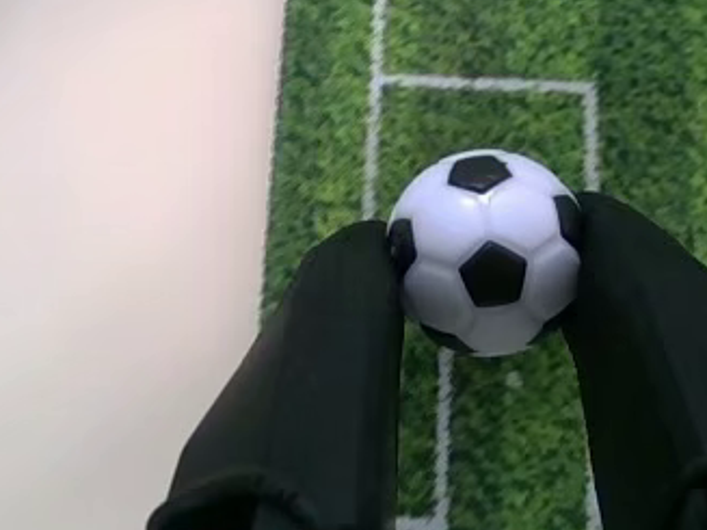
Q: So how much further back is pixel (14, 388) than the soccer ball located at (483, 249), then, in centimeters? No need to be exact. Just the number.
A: 3
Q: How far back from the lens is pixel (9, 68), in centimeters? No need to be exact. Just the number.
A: 12
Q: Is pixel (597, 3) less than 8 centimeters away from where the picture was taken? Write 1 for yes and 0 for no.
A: 0
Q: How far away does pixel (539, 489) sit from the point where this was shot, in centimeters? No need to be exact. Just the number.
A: 10
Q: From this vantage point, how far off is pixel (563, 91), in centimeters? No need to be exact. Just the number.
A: 11
